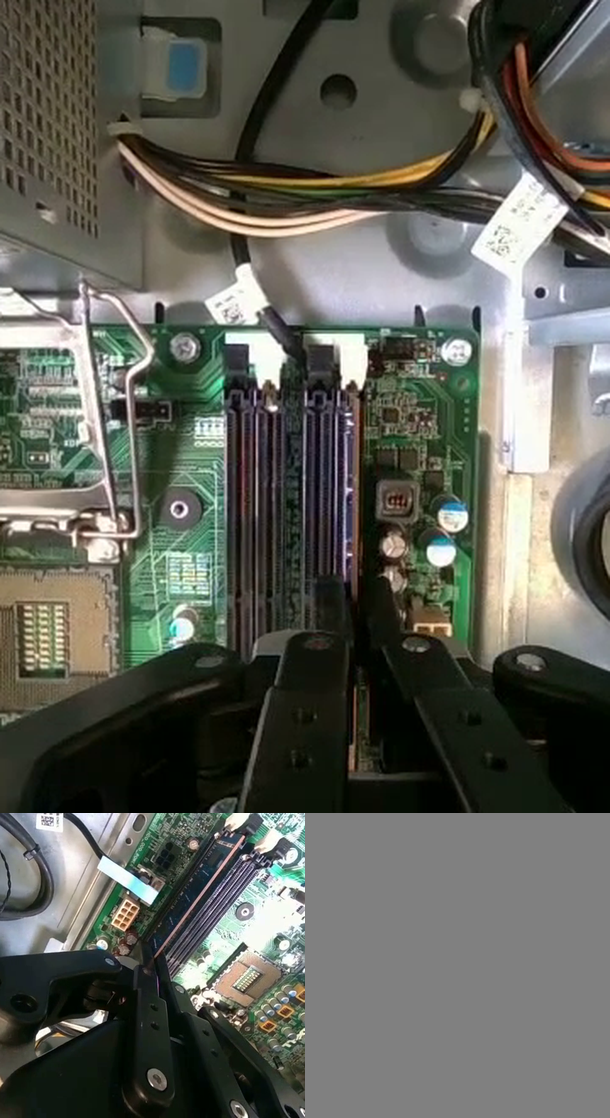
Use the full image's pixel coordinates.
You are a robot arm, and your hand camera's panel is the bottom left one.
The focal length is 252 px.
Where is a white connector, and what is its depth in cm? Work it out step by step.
Position in the image: (126, 915)
Opposite edges: (118, 928), (133, 900)
Apparent size = √((133 − 118)² + (928 − 900)²) = 32 px
True size ≈ 2.0 cm
Depth = focal length × true size / apparent size = 252 × 2.0 / 32 = 15.8 cm
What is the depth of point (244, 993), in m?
0.194
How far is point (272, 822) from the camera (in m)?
0.137
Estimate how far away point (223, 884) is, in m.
0.148
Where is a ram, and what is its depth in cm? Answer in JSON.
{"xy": [195, 899], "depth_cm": 13.3}
